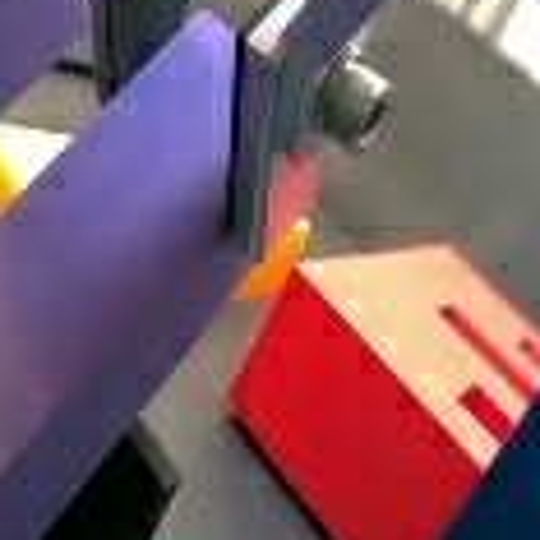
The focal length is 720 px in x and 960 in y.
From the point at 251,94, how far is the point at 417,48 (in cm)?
43.4

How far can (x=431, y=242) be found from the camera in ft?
1.80

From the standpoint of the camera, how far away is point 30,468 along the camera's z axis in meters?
0.16

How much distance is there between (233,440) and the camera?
0.27 metres

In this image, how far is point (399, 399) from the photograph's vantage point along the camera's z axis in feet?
0.82

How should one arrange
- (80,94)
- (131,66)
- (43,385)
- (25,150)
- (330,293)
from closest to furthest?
(43,385) < (131,66) < (25,150) < (330,293) < (80,94)

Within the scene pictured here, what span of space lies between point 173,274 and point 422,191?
0.41 metres

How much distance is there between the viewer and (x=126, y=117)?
0.20 m

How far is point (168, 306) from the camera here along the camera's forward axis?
0.18 m

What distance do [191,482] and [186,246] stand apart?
8.4 centimetres

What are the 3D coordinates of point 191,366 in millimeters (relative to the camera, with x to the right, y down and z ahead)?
(-33, 30, 294)

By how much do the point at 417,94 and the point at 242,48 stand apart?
42.6 cm

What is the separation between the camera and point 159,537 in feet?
0.69

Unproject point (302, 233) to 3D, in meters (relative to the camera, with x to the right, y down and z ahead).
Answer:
(0.016, -0.014, 0.384)

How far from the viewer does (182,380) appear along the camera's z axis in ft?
0.92

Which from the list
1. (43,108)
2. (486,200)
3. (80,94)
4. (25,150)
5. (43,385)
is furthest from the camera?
(486,200)

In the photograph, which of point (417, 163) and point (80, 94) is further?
point (417, 163)

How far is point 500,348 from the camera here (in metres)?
0.37

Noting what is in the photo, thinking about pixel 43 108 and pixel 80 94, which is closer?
pixel 43 108

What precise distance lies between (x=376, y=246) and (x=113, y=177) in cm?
39.4

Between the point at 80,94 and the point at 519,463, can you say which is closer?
the point at 519,463

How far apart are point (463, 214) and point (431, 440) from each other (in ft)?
1.04

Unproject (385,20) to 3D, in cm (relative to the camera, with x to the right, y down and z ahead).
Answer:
(8.7, -14.5, 58.1)
